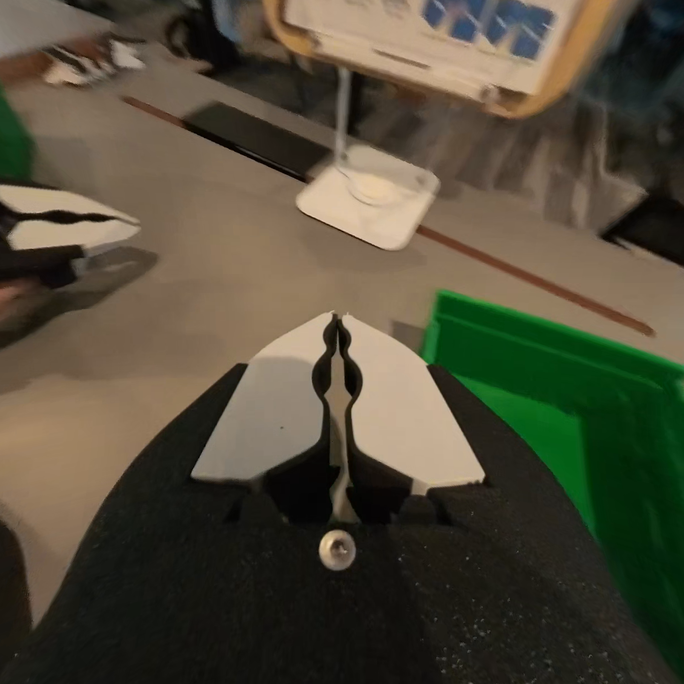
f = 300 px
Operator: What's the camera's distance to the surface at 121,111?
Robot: 509 mm or so.
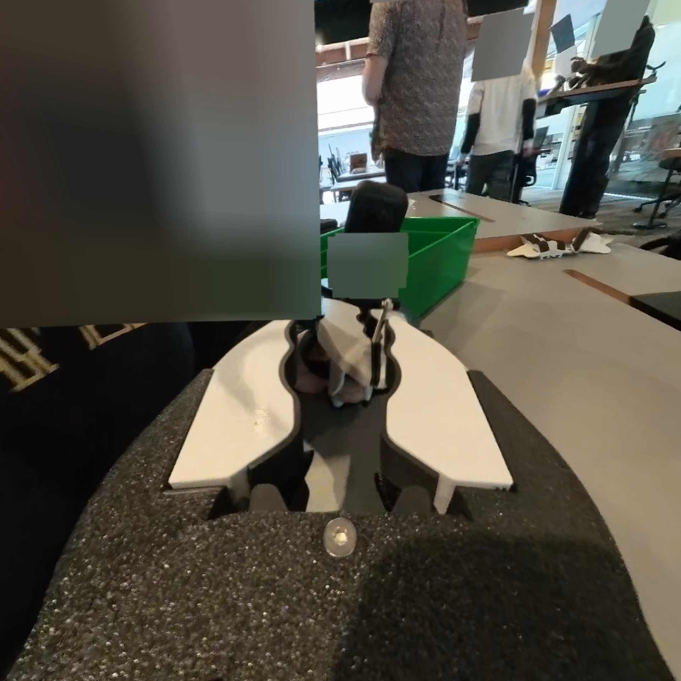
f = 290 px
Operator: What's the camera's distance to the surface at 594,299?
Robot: 396 mm or so.
